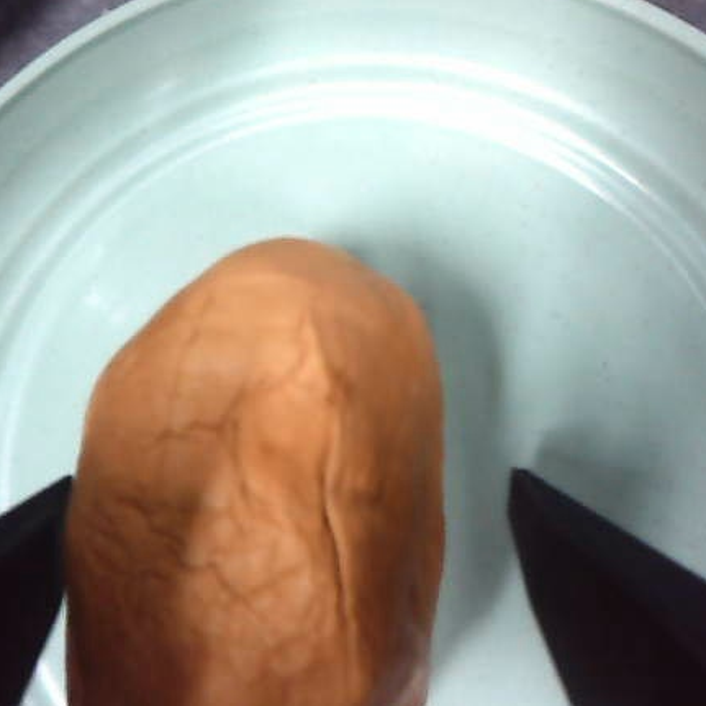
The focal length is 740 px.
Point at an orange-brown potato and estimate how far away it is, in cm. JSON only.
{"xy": [254, 520], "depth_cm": 8.8}
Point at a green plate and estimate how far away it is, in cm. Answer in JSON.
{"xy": [570, 171], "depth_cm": 13.9}
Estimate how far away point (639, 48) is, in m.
0.127
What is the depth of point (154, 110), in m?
0.158
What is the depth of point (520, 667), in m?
0.131
